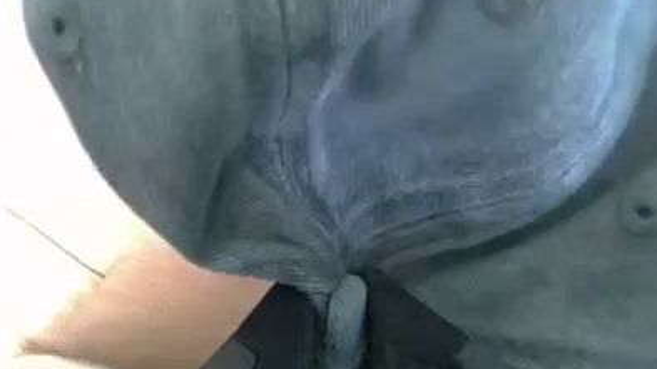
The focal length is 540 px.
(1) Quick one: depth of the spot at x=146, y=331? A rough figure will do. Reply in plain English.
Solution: Maybe 6 inches.
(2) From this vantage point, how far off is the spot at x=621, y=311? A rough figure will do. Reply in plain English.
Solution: About 5 inches.
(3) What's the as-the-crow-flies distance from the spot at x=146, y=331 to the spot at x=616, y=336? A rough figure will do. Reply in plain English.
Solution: Roughly 5 inches in a straight line.
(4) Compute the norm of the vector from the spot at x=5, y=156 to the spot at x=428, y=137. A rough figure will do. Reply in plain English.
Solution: My estimate is 5 inches.
